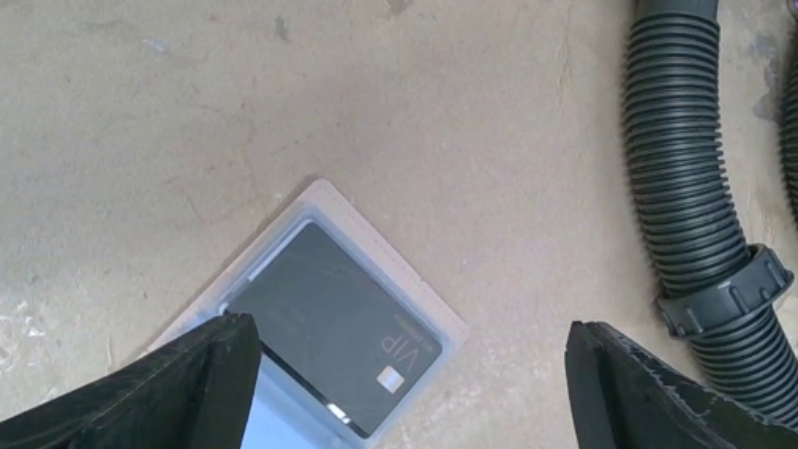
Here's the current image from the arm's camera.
Question: Distance from the jaw tips to the black credit card along the approach axis?
Answer: 8.0 cm

Question: Give the horizontal offset in the image from the fingertips to the black credit card.
Answer: 3.7 cm to the left

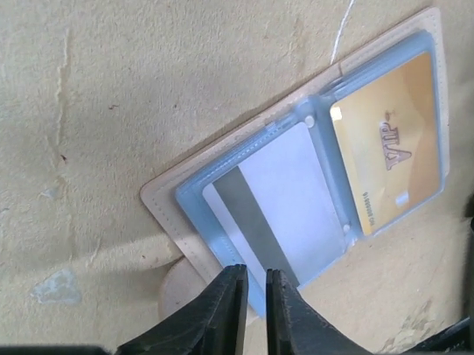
Question: Distance from the jaw tips to the orange-tan VIP card along the approach axis?
Answer: 7.1 cm

Question: Give the horizontal offset in the image from the fingertips to the orange-tan VIP card.
Answer: 6.0 cm to the right

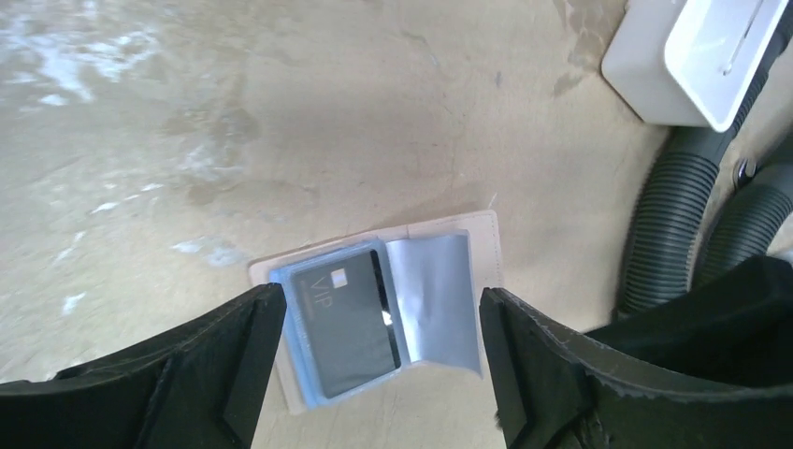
Question: Distance from the jaw tips to the black credit card along the approach axis?
Answer: 5.4 cm

Question: Give the horizontal offset in the image from the fingertips to the black credit card.
Answer: 3.0 cm to the left

